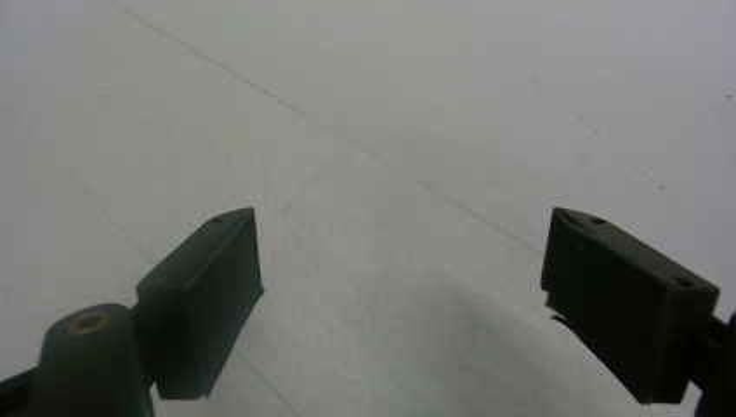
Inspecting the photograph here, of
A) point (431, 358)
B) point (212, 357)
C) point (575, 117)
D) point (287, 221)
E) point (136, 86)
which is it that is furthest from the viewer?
point (136, 86)

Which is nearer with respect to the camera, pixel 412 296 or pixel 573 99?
pixel 412 296

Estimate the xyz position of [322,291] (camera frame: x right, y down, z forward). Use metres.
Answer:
(-0.016, 0.030, 0.136)

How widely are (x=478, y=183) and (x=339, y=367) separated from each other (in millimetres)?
91

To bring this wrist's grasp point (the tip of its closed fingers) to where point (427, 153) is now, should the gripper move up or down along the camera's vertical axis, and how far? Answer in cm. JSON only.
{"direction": "up", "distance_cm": 3.1}

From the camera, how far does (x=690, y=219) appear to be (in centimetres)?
14.7

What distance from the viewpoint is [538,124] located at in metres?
0.175

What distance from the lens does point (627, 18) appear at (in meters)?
0.216

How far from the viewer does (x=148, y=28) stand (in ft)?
0.761

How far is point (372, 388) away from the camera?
0.119 m

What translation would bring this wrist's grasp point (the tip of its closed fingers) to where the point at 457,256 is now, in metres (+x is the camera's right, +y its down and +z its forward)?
(0.025, 0.012, 0.029)

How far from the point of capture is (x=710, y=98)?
0.181 metres

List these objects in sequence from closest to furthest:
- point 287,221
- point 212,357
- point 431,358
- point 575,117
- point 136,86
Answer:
point 212,357 → point 431,358 → point 287,221 → point 575,117 → point 136,86

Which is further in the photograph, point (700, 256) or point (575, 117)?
point (575, 117)

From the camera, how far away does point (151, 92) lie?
19.8 centimetres

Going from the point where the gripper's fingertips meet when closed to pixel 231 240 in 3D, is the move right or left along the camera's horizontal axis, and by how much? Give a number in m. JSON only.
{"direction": "left", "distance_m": 0.038}

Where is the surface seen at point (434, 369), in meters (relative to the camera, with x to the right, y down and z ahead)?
(0.022, 0.052, 0.121)

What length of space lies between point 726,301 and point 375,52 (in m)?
0.185

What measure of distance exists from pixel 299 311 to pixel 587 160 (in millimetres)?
136

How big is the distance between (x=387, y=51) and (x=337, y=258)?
0.125 m

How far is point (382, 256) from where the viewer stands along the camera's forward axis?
5.61 inches

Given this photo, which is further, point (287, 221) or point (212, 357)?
point (287, 221)

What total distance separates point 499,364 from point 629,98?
147 millimetres

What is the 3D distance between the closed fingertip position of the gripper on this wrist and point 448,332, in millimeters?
43

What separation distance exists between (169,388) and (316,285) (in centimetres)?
7.3

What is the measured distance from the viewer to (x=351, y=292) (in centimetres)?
13.5

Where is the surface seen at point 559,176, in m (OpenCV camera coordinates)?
(0.082, -0.013, 0.159)
